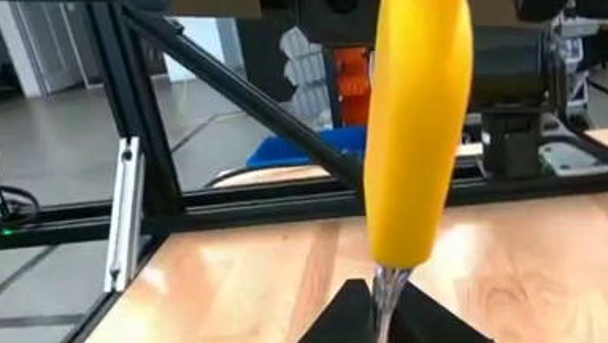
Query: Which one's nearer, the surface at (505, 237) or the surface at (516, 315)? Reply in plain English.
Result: Depth-wise, of the surface at (505, 237) and the surface at (516, 315), the nearer is the surface at (516, 315).
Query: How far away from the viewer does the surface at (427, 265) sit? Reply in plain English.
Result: The surface at (427, 265) has a depth from the camera of 398 millimetres.
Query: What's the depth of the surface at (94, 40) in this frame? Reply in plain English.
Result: The surface at (94, 40) lies at roughly 481 millimetres from the camera.
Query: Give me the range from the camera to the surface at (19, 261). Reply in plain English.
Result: Measured from the camera, the surface at (19, 261) is 2647 millimetres away.
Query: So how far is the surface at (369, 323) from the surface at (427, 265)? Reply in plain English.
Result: The surface at (427, 265) lies at a distance from the surface at (369, 323) of about 334 millimetres.
